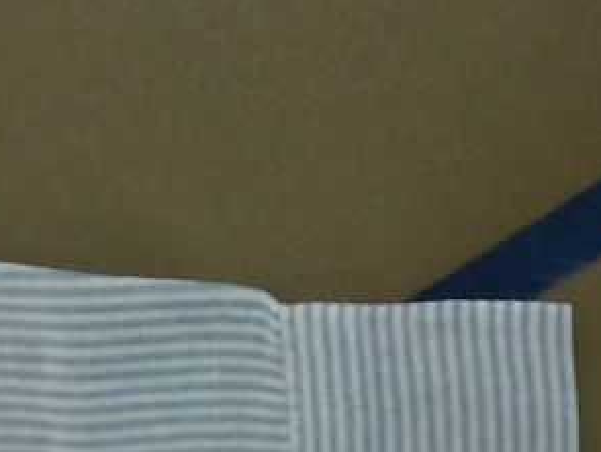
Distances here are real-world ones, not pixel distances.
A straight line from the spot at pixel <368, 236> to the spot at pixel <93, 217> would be 1.7 in long.
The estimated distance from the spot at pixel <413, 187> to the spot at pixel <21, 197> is 2.5 in.
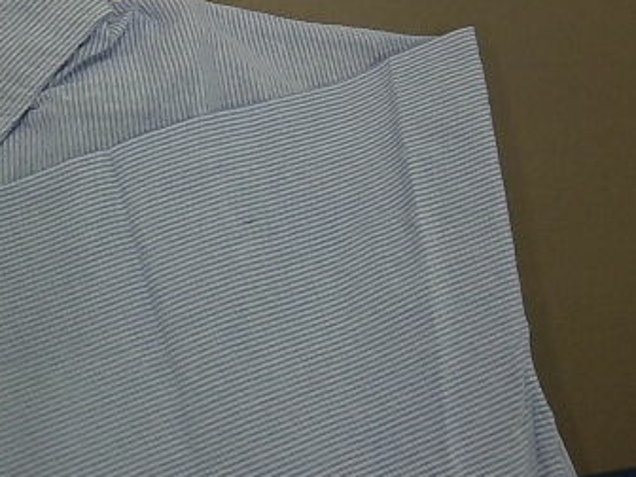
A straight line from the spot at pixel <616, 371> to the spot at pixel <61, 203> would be 10.1 in long.
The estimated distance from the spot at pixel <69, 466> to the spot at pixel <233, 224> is 4.8 in.
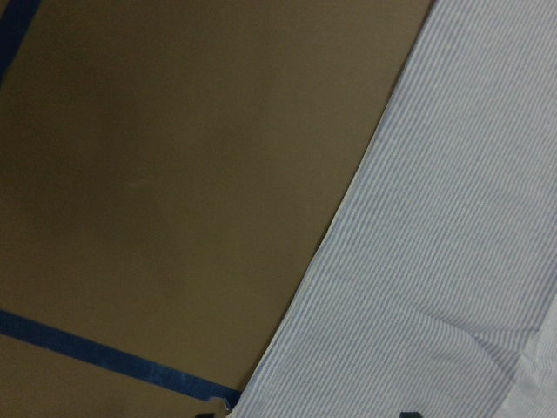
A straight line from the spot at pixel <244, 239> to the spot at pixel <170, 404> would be 3.4 in long.
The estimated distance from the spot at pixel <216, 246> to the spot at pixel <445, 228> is 4.6 in.
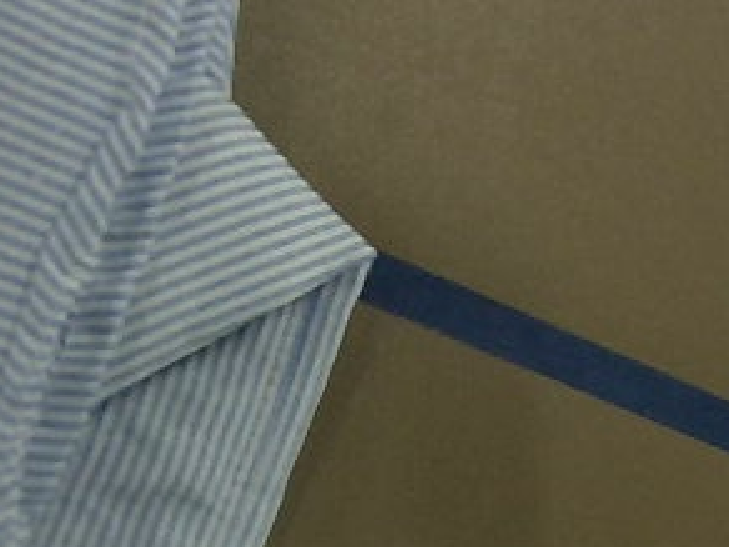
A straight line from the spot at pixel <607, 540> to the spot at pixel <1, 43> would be 5.4 in long.
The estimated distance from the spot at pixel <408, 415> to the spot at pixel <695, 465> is 2.5 in.
